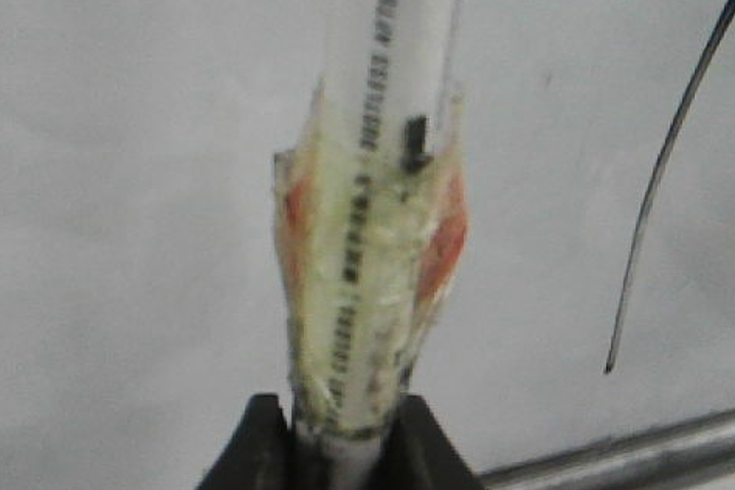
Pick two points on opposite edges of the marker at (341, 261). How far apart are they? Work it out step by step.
Physical size ≈ 2.0 cm
Opposite edges: (279, 260), (452, 265)
Size in the image = √((452 − 279)² + (265 − 260)²) = 173 px
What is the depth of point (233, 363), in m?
0.167
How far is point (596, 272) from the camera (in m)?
0.214
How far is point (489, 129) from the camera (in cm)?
17.2
